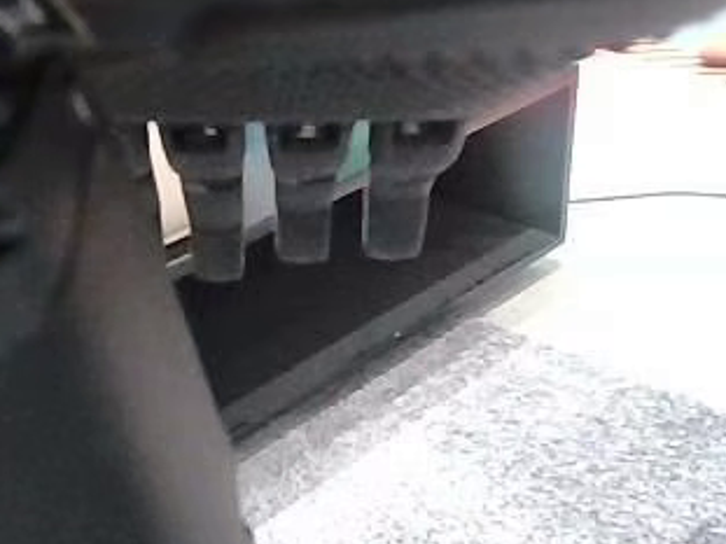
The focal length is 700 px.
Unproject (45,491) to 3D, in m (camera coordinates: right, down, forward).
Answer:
(-0.030, 0.021, 0.062)

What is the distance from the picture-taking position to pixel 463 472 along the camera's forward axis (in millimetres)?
564

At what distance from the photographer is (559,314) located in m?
0.736

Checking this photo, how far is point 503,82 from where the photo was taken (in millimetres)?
72

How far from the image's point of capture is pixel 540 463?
22.32 inches

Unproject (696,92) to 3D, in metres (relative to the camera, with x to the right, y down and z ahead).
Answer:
(0.476, -0.262, 1.163)

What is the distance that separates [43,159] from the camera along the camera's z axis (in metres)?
0.057

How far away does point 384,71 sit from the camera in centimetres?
6.7

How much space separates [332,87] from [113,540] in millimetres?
51

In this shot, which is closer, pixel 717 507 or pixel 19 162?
pixel 19 162

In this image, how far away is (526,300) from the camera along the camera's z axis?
76.0 cm

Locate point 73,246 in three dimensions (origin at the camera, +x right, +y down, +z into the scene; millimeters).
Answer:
(-26, -3, 59)

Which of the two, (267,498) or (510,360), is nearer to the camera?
(267,498)

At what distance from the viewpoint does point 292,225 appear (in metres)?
0.156

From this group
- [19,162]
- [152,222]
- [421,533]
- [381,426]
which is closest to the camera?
[19,162]

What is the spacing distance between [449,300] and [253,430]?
243 mm

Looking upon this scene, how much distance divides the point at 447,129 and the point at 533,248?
69.6 centimetres

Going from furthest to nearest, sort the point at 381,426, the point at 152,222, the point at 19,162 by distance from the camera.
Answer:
the point at 381,426
the point at 152,222
the point at 19,162

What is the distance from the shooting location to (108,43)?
0.188ft

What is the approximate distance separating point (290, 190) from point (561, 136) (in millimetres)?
664

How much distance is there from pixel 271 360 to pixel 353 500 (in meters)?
0.144

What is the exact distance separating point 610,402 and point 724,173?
1.490 ft

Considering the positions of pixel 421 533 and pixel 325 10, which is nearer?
pixel 325 10
